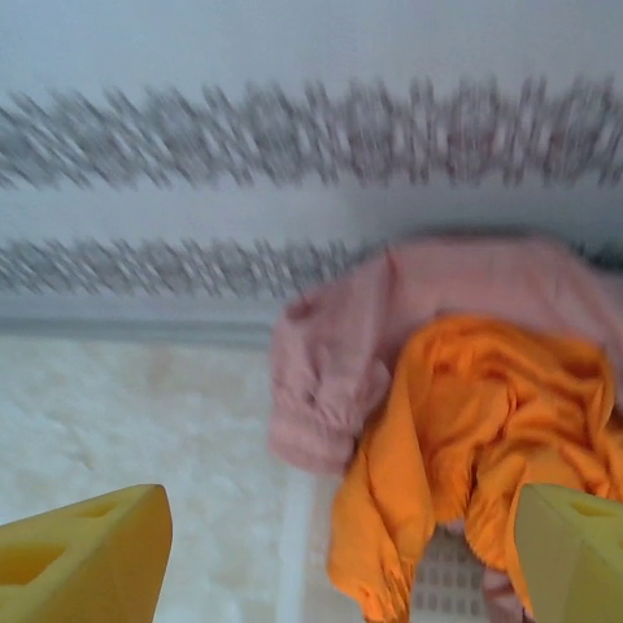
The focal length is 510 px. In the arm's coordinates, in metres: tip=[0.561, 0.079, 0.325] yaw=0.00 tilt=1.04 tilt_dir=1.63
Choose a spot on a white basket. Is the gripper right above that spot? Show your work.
White basket: at (448, 576)
Going straight down, the gripper lands at: (381, 606)
Gap right in the picture ≈ 0.045 m
Gap up in the picture ≈ 0.024 m
Picture right, in the arm's axes = (cos(yaw), sin(yaw)) = (cos(0.00), sin(0.00)) = (1.000, 0.000)
Picture up, in the arm's axes = (-sin(yaw), cos(yaw)) = (0.000, 1.000)
Move = gap right * picture right + gap up * picture up = 0.045 * (1.000, 0.000) + 0.024 * (0.000, 1.000) = (0.045, 0.024) m
New position = tip + move = (0.561, 0.079) + (0.045, 0.024) = (0.606, 0.103) m
Distance to move = sqrt(0.045^2 + 0.024^2) = 0.051 m
Lined up (within 0.02 m)? 0.051 >= 0.02, so no
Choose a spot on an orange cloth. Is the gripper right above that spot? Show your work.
Orange cloth: at (497, 408)
Going straight down, the gripper lands at: (381, 606)
Gap right in the picture ≈ 0.080 m
Gap up in the picture ≈ 0.111 m
Picture right, in the arm's axes = (cos(yaw), sin(yaw)) = (cos(0.00), sin(0.00)) = (1.000, 0.000)
Picture up, in the arm's axes = (-sin(yaw), cos(yaw)) = (0.000, 1.000)
Move = gap right * picture right + gap up * picture up = 0.080 * (1.000, 0.000) + 0.111 * (0.000, 1.000) = (0.080, 0.111) m
New position = tip + move = (0.561, 0.079) + (0.080, 0.111) = (0.641, 0.190) m
Distance to move = sqrt(0.080^2 + 0.111^2) = 0.137 m
Lined up (within 0.02 m)? 0.137 >= 0.02, so no
